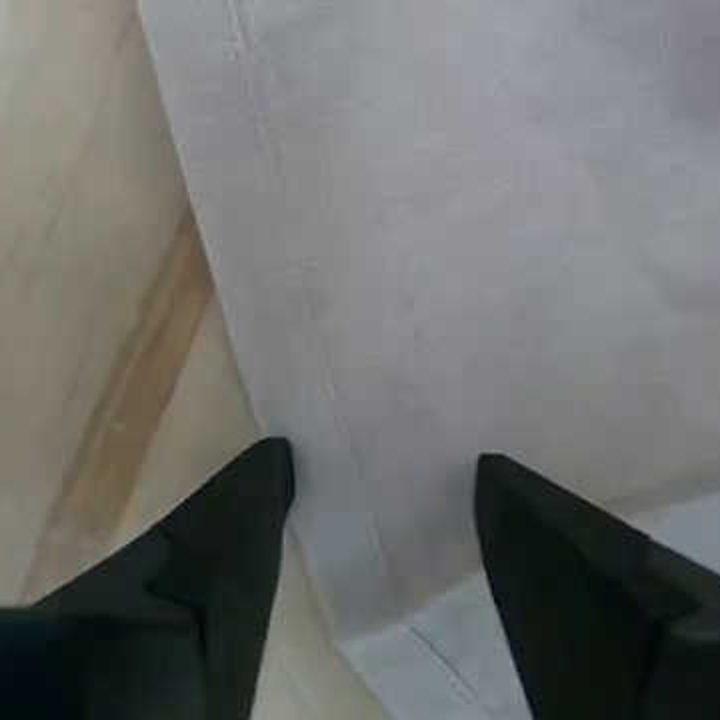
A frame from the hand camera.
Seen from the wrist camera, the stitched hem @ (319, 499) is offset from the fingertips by 0.011 meters left.
